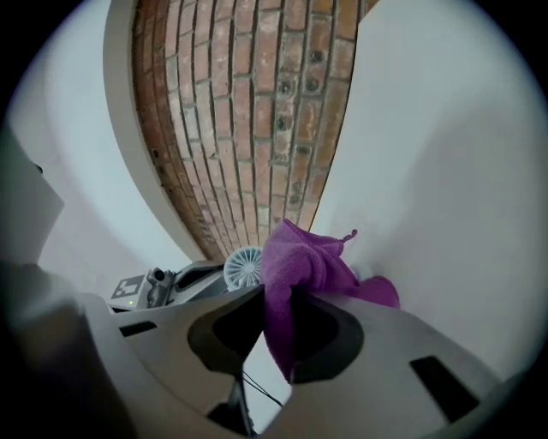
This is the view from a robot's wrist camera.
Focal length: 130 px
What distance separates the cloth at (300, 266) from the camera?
96 mm.

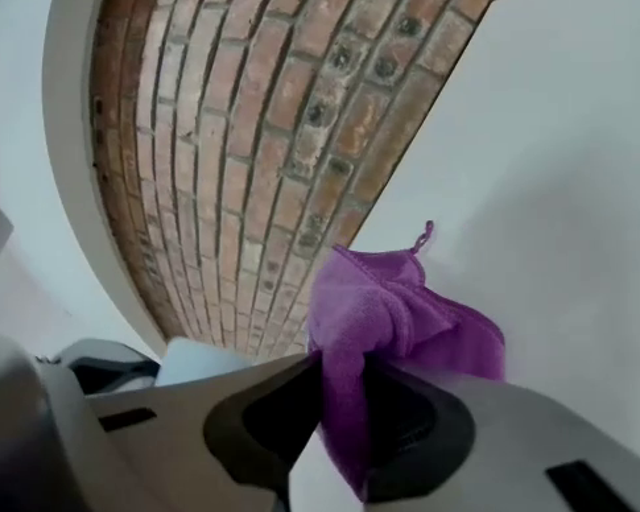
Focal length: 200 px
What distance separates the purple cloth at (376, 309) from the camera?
97 mm.

